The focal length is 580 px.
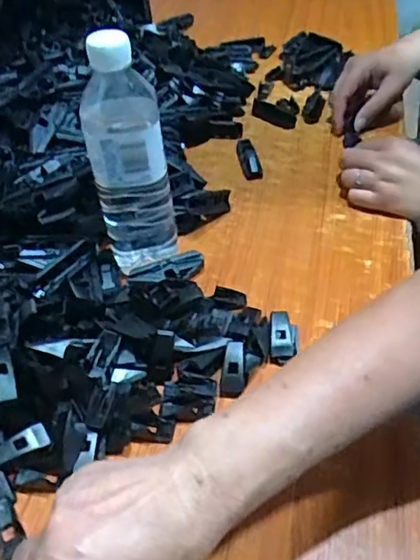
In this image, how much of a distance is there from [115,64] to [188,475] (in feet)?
1.00

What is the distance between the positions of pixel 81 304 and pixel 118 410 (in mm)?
96

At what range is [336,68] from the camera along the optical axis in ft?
2.79

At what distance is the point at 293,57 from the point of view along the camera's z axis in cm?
89.9

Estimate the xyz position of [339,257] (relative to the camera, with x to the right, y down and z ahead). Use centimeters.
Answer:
(12.6, -2.2, 56.1)

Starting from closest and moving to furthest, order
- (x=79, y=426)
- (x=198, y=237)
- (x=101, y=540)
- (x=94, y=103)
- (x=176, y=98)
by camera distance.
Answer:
(x=101, y=540) < (x=79, y=426) < (x=94, y=103) < (x=198, y=237) < (x=176, y=98)

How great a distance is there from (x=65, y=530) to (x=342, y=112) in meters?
0.58

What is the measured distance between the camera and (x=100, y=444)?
412 mm

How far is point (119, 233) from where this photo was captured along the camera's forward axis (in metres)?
0.54

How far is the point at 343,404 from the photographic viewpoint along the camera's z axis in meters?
0.32

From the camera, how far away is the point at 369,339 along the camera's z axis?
0.33 m

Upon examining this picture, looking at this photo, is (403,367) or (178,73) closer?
(403,367)

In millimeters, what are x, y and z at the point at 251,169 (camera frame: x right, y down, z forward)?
(48, -127, 668)

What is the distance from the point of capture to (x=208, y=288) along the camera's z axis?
54.1cm

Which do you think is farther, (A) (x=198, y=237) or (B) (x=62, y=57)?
(B) (x=62, y=57)

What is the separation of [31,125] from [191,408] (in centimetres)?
36.6

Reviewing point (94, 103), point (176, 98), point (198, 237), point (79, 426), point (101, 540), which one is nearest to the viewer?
point (101, 540)

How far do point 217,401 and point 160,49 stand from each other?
56.1 cm

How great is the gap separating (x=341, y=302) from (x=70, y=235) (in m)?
0.26

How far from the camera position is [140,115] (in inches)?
19.06

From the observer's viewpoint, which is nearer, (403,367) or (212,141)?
(403,367)

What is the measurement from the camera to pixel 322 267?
1.804ft

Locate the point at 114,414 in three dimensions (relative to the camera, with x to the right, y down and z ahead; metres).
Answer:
(-0.070, 0.099, 0.428)
